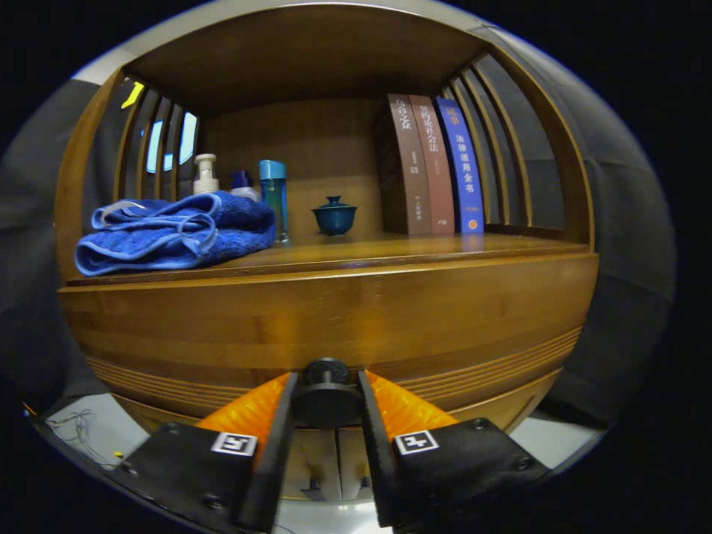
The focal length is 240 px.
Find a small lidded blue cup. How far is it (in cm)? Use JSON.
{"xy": [334, 216], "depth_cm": 36.2}
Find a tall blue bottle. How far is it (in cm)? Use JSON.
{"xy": [273, 196], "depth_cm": 34.0}
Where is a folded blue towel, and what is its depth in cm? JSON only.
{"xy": [174, 233], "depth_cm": 15.1}
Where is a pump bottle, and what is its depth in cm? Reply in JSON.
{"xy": [205, 174], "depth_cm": 33.1}
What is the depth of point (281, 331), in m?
0.139
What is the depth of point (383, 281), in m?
0.133
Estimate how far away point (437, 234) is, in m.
0.296
